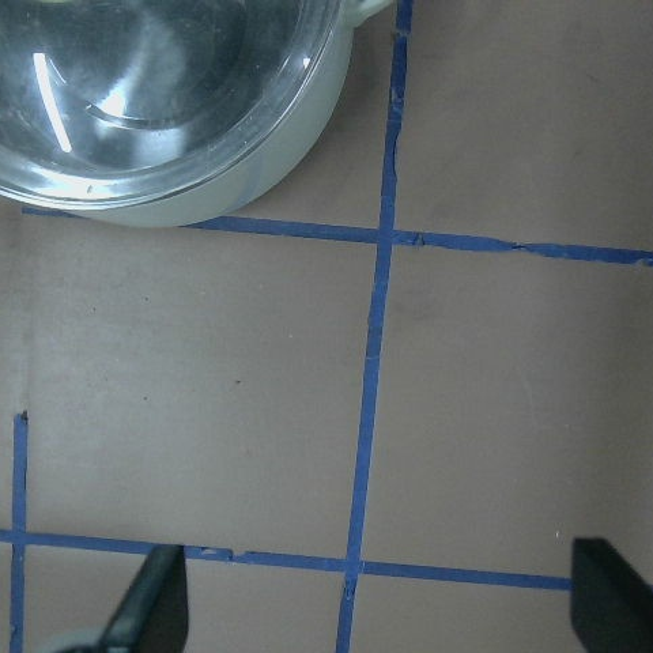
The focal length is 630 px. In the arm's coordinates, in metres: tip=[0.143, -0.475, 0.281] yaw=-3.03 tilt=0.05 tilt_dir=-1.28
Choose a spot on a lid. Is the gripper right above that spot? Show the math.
Lid: at (121, 89)
Where the gripper would land: (350, 385)
Error right in the picture ≈ -0.137 m
Error up in the picture ≈ 0.193 m
Picture right, in the arm's axes = (cos(yaw), sin(yaw)) = (cos(-3.03), sin(-3.03)) = (-0.994, -0.111)
Picture up, in the arm's axes = (-sin(yaw), cos(yaw)) = (0.111, -0.994)
Move = error right × picture right + error up × picture up = -0.137 × (-0.994, -0.111) + 0.193 × (0.111, -0.994) = (0.158, -0.177) m
New position = tip + move = (0.143, -0.475) + (0.158, -0.177) = (0.301, -0.652) m
Length of the move = √(0.158² + (-0.177)²) = 0.237 m
Lined up (within 0.02 m)? 0.237 ≥ 0.02, so no
